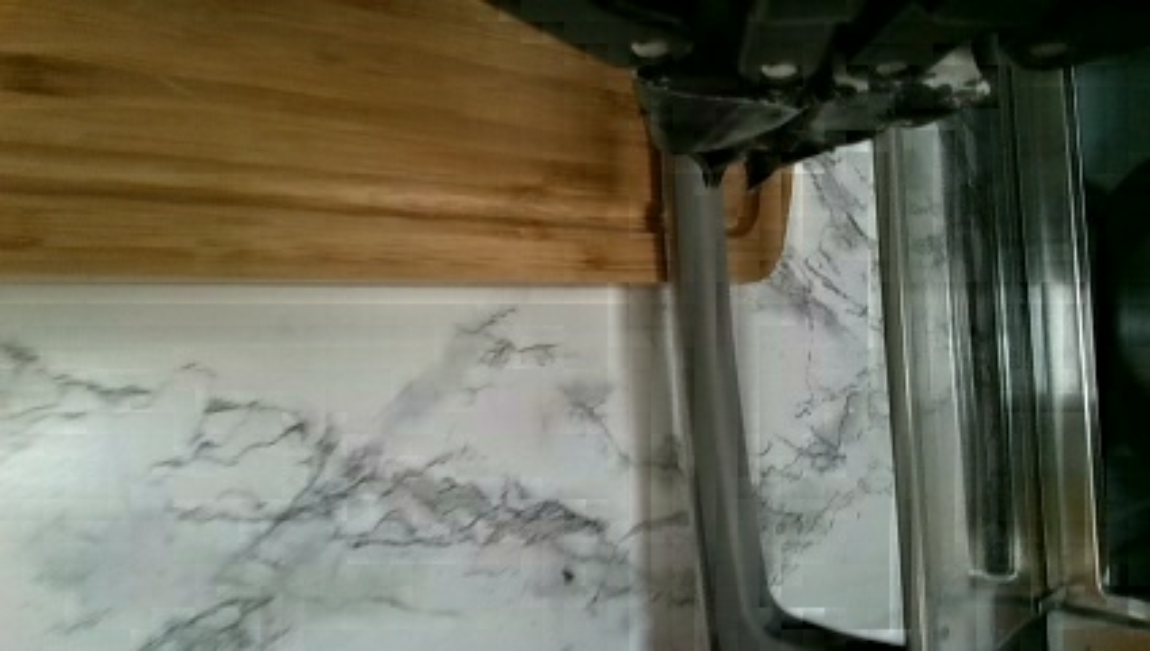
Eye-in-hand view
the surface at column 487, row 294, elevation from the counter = 0 millimeters
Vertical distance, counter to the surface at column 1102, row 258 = 53 millimeters
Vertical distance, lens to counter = 202 millimeters
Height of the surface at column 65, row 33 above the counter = 17 millimeters
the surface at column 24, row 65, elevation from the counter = 17 millimeters
